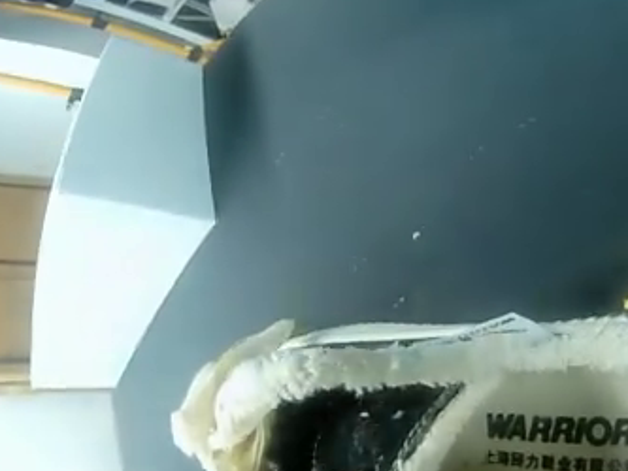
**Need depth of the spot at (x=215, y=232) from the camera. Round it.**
about 32 centimetres

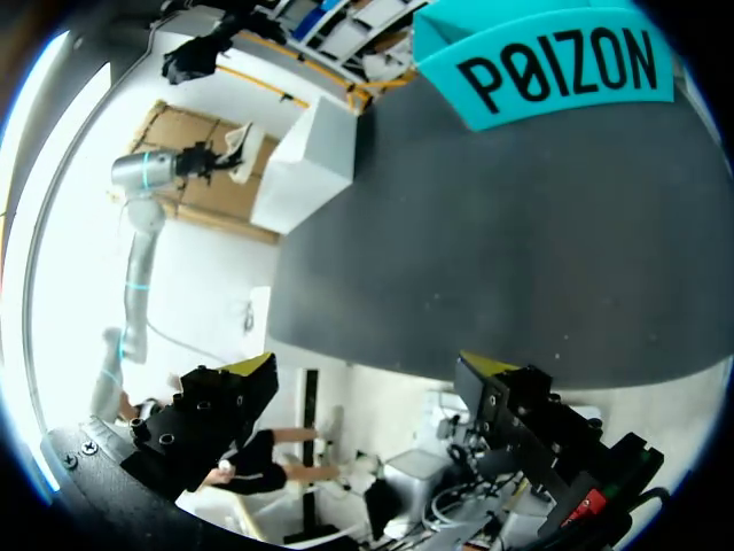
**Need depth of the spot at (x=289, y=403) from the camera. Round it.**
about 164 centimetres

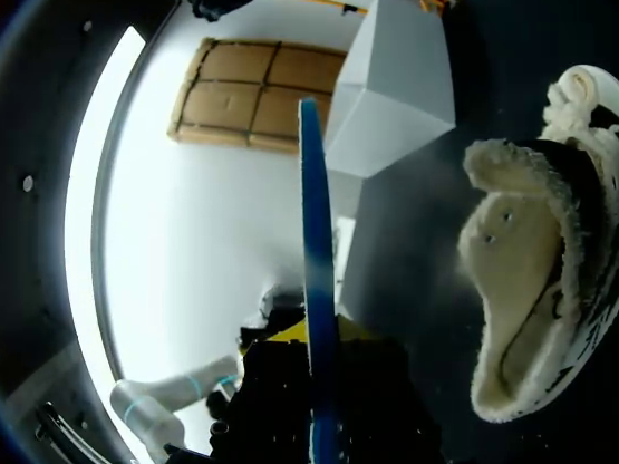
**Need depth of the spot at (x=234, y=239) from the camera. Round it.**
about 149 centimetres

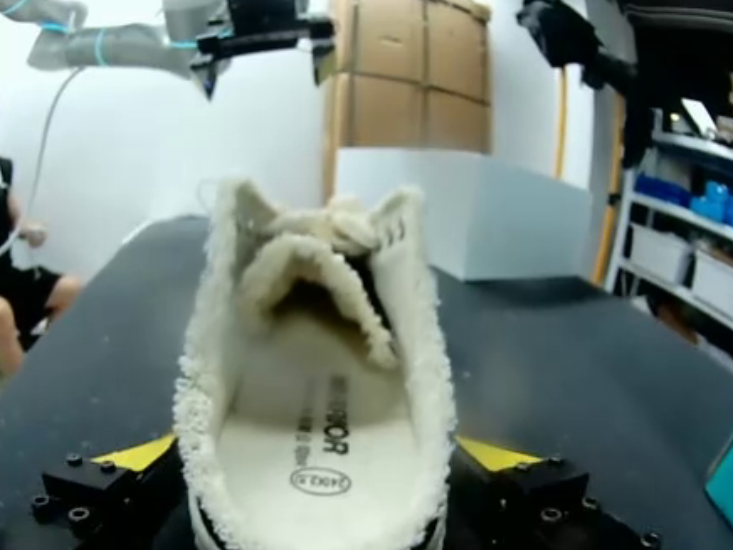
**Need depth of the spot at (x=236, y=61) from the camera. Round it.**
about 125 centimetres

